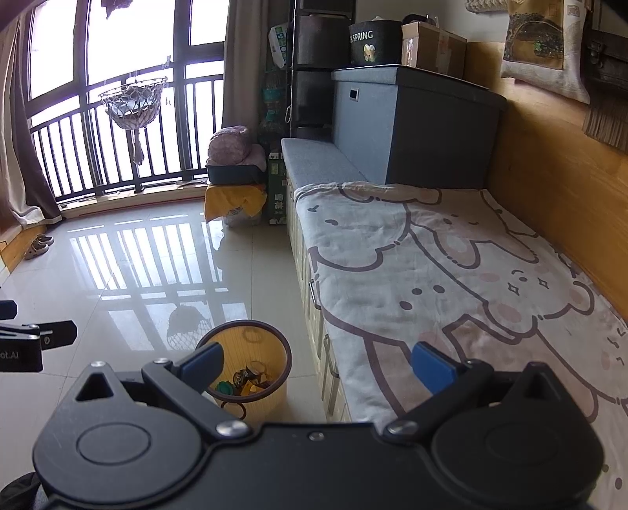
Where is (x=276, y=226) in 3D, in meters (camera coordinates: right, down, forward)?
(-0.270, -0.279, 1.711)

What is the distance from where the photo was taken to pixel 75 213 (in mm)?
1792

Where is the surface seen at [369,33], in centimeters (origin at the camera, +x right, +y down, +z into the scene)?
(17.9, -89.1, 80.9)

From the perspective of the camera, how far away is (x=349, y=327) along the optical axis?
0.38 m

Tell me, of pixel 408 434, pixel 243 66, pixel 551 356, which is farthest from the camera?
pixel 243 66

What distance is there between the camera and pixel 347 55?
3.541 ft

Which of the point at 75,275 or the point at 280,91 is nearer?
the point at 75,275

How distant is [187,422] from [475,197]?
922 mm

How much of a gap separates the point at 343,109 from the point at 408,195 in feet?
1.84

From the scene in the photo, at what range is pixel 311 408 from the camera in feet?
2.72

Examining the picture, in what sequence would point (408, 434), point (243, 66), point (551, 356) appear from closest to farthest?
point (408, 434) < point (551, 356) < point (243, 66)

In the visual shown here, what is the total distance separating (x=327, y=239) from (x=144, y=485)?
1.720 ft

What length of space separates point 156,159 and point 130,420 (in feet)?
7.64

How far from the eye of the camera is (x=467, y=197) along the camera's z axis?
0.78 m

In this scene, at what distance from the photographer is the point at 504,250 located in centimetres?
57.6

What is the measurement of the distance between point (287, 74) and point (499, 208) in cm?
140.4

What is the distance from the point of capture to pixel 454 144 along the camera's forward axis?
27.57 inches

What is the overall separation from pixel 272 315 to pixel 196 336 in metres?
0.31

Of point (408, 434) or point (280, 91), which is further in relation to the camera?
point (280, 91)

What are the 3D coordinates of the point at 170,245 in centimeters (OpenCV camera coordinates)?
(-86.7, -16.0, 152.2)

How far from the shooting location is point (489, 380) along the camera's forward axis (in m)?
0.08

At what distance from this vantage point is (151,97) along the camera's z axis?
115.8cm
